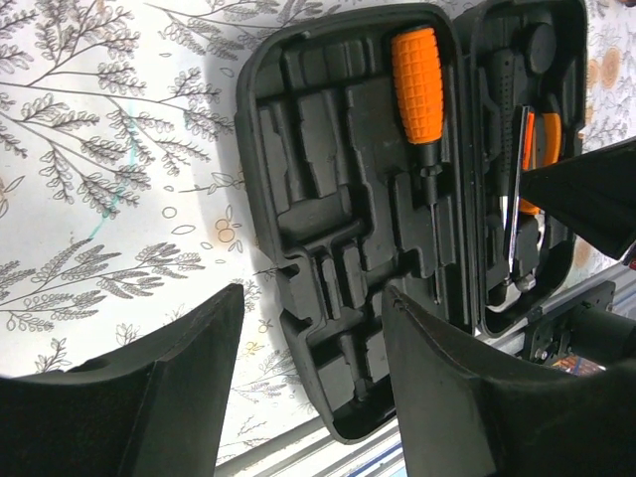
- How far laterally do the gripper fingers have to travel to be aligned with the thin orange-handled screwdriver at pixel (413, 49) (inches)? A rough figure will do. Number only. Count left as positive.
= -2
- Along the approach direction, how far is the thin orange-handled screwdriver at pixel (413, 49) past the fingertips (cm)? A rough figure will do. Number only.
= 14
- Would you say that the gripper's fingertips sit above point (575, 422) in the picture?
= Yes.
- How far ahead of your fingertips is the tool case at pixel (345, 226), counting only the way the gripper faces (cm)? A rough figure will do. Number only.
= 7
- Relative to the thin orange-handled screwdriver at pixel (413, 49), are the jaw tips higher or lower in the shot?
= Lower.
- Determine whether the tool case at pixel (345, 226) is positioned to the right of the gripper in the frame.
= Yes.
